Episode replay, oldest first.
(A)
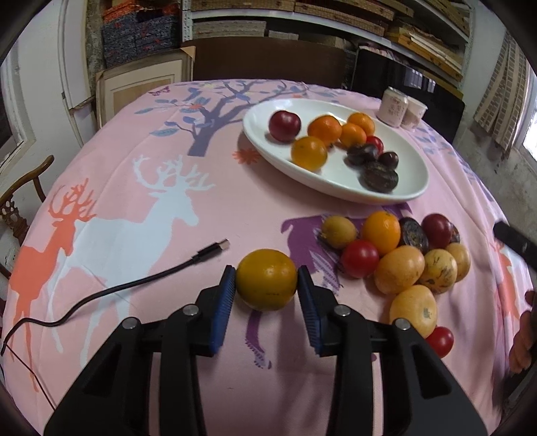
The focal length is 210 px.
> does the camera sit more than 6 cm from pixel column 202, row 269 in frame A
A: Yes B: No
A
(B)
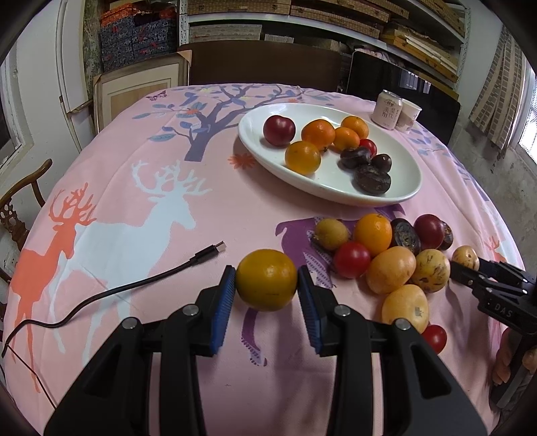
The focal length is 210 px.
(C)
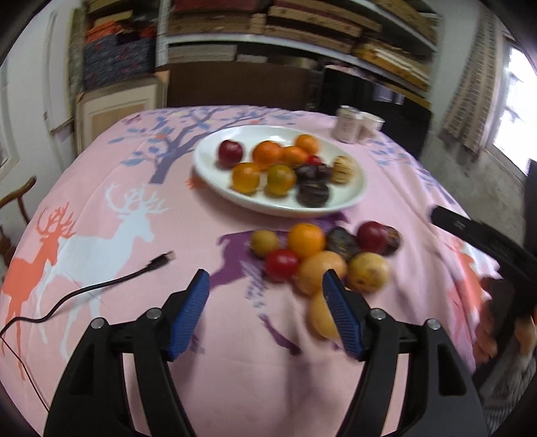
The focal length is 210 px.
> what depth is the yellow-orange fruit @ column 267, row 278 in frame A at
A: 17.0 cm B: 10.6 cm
B
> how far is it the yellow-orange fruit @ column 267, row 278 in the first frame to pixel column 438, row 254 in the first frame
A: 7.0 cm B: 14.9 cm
B
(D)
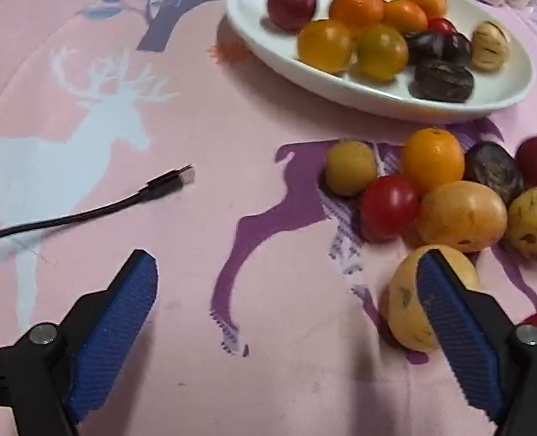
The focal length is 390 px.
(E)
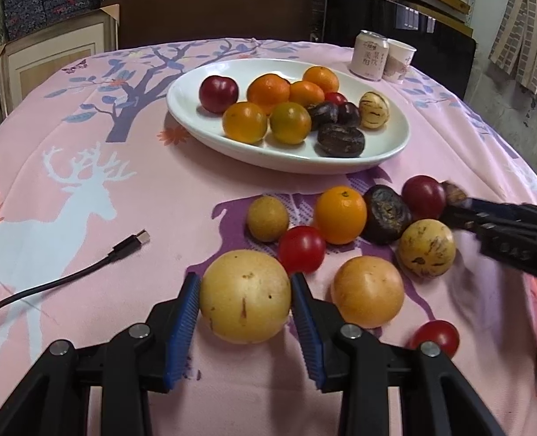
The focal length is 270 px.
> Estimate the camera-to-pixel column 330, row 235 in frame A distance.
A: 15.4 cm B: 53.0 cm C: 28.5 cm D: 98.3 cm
A
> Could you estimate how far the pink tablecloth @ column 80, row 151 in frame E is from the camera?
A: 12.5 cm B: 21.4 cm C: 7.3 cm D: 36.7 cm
B
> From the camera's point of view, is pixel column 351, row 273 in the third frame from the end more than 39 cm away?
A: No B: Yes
A
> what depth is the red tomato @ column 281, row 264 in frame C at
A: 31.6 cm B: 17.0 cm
B
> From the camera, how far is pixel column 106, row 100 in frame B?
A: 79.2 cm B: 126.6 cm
A
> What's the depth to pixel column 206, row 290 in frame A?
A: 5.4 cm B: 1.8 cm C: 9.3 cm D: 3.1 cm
C
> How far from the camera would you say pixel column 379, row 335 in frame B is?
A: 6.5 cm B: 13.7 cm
A
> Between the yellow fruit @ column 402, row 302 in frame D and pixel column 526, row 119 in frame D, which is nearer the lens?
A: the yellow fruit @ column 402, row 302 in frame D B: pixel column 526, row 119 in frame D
A
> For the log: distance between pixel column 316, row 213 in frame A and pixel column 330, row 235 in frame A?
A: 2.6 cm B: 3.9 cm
B
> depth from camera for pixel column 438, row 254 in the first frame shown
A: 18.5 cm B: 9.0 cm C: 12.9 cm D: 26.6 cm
C
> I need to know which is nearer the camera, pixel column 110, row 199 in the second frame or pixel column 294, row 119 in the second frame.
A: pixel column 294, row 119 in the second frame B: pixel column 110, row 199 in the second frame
B
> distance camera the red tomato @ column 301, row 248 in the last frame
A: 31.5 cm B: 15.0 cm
B
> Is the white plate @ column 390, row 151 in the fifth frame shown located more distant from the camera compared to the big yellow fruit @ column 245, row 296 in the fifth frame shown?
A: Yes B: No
A
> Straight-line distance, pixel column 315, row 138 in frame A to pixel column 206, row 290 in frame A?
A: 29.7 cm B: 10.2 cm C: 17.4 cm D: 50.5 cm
C
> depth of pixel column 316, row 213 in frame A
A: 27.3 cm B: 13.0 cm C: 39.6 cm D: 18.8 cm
D
